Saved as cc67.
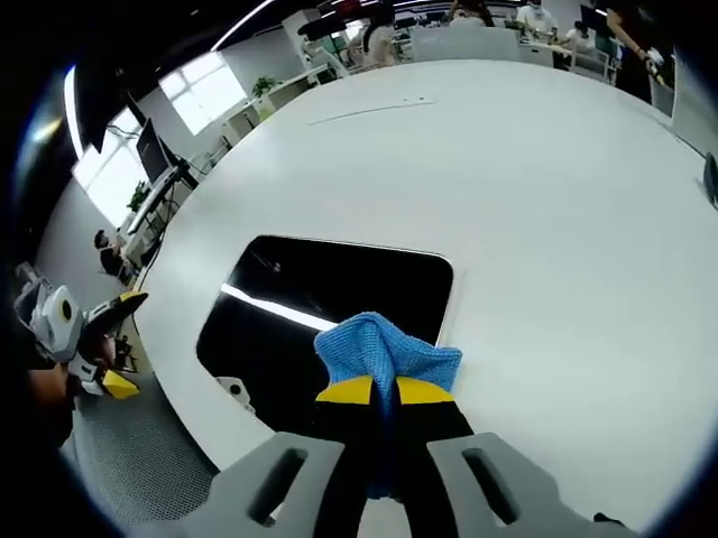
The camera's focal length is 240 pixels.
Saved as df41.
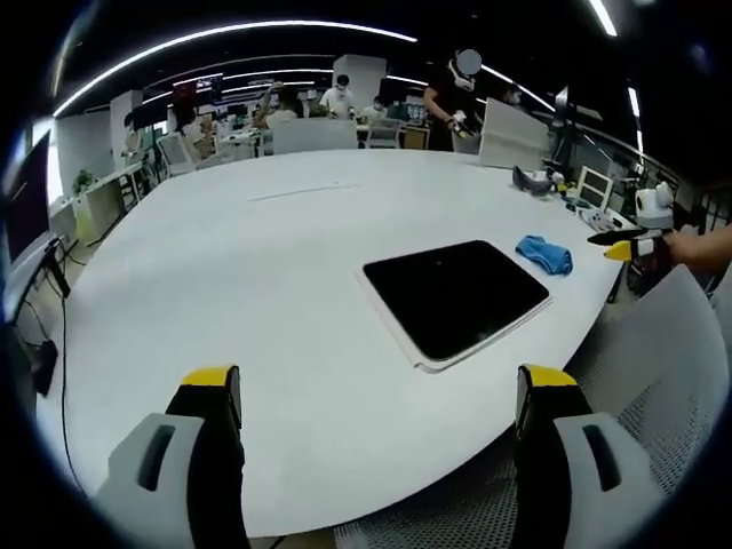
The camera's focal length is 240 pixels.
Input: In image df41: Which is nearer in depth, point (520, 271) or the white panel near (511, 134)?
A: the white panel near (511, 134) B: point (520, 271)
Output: B
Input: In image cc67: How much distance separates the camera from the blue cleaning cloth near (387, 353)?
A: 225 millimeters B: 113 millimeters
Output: B
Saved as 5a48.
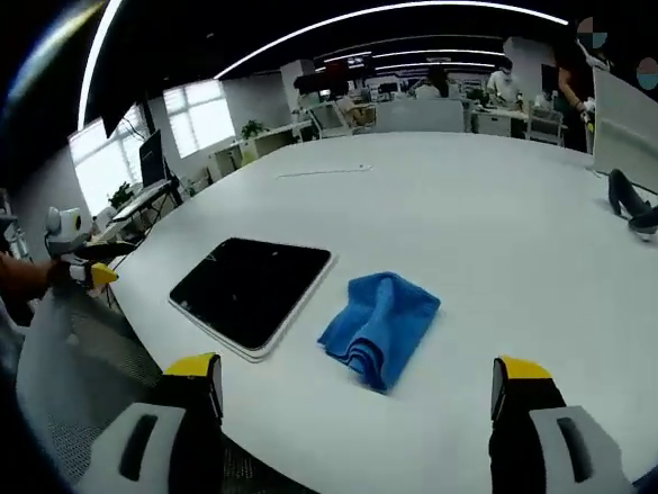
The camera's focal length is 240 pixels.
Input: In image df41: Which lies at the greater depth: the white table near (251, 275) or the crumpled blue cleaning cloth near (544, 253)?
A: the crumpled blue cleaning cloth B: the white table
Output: A
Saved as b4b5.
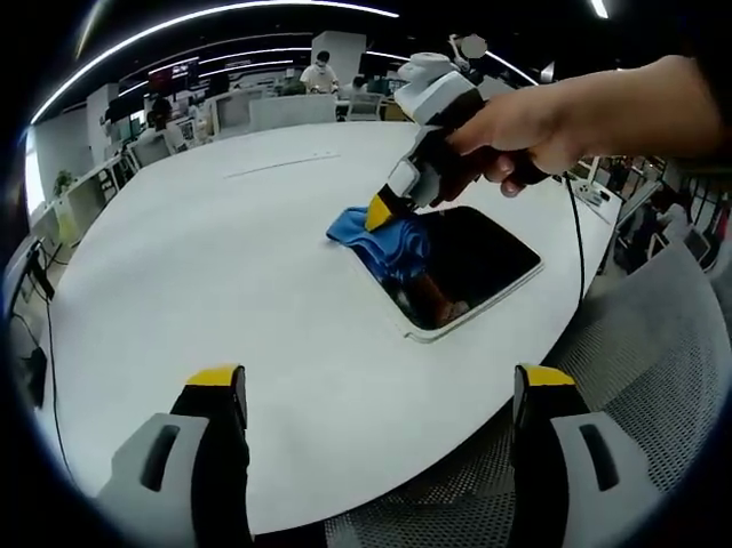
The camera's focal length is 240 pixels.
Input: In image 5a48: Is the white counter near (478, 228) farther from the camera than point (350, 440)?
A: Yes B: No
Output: A
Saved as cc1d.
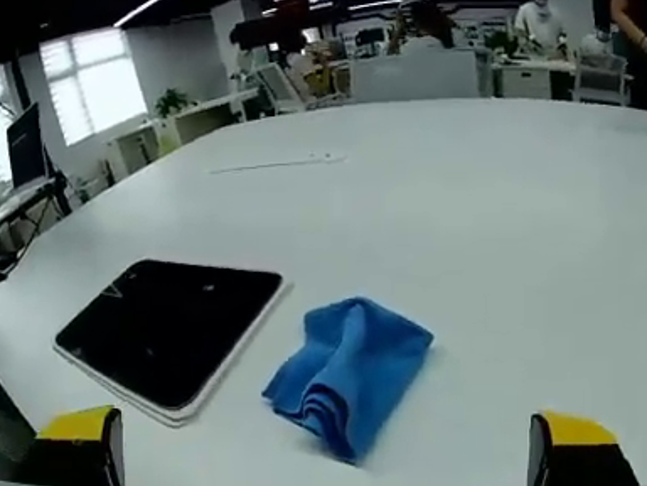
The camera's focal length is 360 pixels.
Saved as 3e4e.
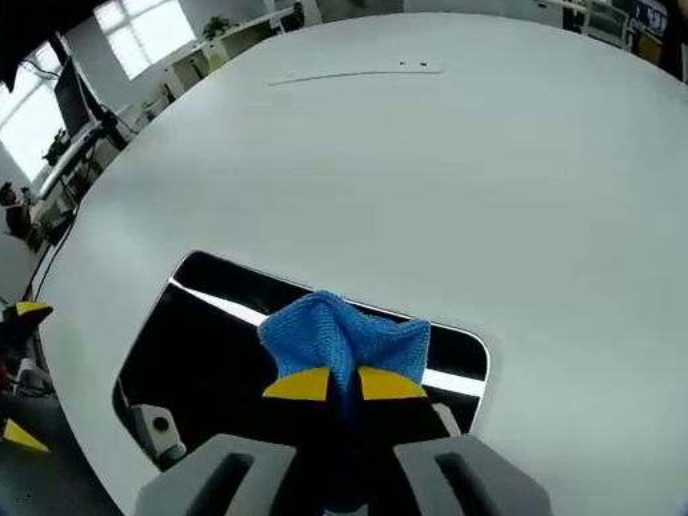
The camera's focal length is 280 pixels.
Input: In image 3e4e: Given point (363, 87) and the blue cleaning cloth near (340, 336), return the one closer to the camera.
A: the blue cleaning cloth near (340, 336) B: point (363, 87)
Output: A
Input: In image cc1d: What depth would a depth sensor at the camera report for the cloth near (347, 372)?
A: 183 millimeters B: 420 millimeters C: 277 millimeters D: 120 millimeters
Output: A
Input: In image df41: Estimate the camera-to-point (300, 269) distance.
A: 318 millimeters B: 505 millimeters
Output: A
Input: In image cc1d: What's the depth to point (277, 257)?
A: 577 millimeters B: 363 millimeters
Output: B
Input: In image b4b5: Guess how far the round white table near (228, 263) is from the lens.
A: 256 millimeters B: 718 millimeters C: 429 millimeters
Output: A
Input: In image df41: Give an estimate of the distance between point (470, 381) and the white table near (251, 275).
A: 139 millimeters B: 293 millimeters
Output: B
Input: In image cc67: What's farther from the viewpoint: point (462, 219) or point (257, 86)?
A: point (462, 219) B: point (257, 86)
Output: B
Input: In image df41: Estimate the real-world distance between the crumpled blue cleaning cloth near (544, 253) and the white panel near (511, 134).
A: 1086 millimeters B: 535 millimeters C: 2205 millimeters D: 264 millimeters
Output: A
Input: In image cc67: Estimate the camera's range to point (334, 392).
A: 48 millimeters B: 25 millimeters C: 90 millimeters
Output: C
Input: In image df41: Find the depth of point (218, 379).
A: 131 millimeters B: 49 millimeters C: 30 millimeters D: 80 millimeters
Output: D
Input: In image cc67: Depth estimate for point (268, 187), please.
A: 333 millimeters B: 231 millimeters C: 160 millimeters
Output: A
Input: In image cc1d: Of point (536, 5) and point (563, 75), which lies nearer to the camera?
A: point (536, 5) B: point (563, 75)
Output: B
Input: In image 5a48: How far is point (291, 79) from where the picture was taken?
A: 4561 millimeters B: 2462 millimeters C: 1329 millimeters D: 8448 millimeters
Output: A
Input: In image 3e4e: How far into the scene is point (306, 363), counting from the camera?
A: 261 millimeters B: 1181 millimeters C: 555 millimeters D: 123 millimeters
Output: D
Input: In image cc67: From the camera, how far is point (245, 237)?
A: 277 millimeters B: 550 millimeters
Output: A
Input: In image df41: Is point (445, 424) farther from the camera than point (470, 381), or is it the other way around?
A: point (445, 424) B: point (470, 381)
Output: B
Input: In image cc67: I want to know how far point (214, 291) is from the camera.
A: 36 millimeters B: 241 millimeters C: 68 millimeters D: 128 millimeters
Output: B
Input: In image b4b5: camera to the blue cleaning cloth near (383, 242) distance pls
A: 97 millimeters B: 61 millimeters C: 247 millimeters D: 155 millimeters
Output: C
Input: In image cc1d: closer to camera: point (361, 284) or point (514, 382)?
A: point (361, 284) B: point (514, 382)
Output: B
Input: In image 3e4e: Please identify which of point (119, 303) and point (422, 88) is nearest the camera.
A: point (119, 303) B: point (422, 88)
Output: A
